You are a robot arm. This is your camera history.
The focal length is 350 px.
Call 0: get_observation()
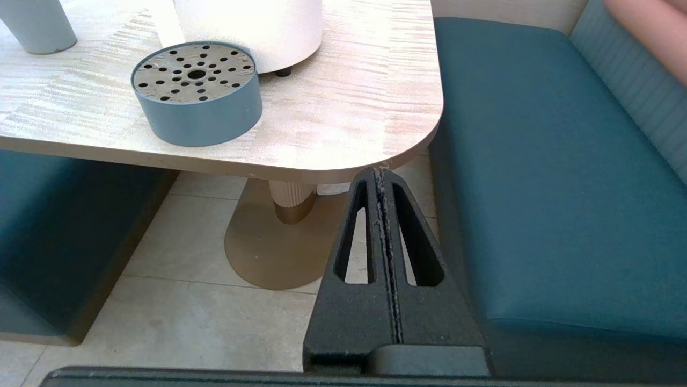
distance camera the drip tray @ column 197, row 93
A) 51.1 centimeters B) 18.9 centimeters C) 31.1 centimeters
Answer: C)
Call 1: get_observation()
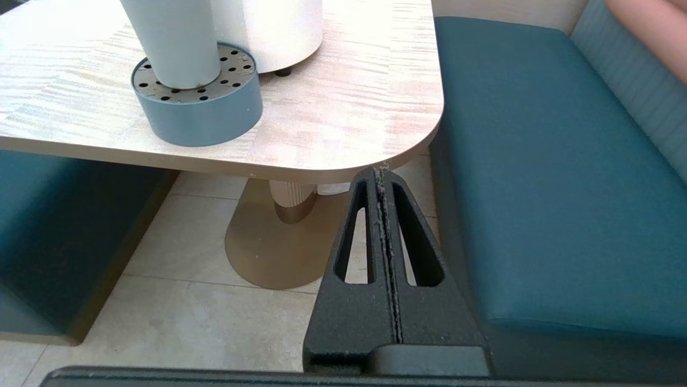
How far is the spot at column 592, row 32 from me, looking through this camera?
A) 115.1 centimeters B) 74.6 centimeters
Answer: A)
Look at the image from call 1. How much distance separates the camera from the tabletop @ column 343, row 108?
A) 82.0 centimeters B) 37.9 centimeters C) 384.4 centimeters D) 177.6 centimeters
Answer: B)
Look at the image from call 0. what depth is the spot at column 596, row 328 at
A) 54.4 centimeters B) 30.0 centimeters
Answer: A)
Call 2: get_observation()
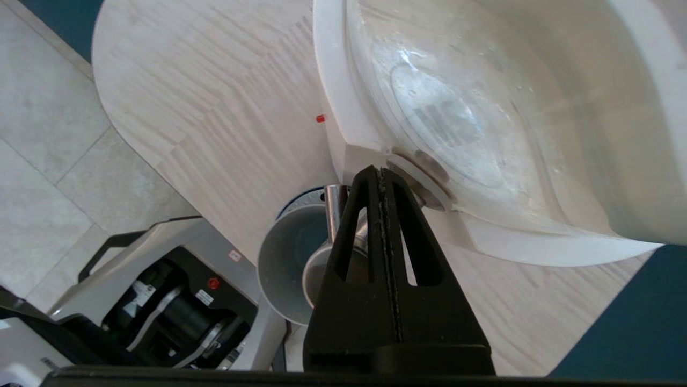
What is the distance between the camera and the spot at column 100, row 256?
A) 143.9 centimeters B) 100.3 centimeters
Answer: B)
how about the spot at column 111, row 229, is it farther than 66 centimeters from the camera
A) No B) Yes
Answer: B)
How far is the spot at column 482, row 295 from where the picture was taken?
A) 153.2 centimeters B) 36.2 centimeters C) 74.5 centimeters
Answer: B)
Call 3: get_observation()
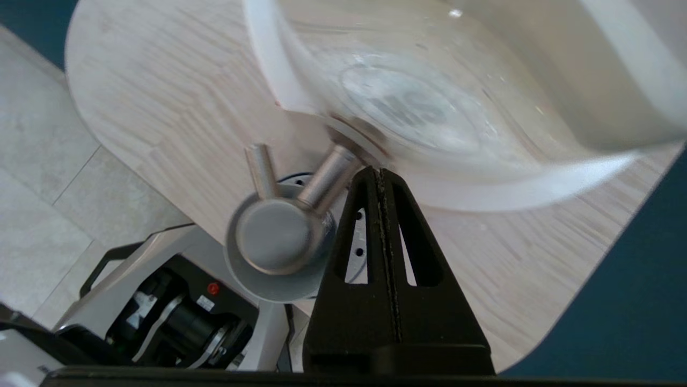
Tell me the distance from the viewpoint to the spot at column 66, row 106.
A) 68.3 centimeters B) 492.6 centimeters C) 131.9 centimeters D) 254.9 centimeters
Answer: C)
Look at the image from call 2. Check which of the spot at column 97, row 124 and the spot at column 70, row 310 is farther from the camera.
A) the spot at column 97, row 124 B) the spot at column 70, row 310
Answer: A)
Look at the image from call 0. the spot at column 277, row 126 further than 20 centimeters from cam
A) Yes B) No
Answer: A)
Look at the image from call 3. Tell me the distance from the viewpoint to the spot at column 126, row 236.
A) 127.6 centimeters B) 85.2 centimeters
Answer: A)
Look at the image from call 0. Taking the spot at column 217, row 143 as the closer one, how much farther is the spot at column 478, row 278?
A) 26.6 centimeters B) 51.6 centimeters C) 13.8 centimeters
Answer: A)
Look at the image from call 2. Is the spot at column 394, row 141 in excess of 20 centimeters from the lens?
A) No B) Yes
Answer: A)
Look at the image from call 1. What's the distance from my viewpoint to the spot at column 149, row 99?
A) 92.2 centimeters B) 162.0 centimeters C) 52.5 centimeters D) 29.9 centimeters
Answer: D)
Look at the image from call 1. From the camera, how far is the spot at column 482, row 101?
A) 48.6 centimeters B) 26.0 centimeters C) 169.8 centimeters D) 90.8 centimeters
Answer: D)
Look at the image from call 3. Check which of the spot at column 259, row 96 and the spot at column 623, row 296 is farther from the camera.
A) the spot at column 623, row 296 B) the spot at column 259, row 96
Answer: A)
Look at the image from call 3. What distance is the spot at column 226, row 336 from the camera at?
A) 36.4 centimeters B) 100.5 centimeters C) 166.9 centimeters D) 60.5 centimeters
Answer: B)
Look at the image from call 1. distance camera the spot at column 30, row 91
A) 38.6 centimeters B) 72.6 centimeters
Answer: A)
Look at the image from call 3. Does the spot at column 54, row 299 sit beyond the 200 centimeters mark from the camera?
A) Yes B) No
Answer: B)
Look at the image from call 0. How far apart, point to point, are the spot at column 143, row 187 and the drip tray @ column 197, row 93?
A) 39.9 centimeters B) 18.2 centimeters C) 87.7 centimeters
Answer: C)
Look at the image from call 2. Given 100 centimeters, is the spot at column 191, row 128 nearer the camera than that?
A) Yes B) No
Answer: A)
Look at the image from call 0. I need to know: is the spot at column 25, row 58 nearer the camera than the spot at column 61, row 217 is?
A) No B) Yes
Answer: B)
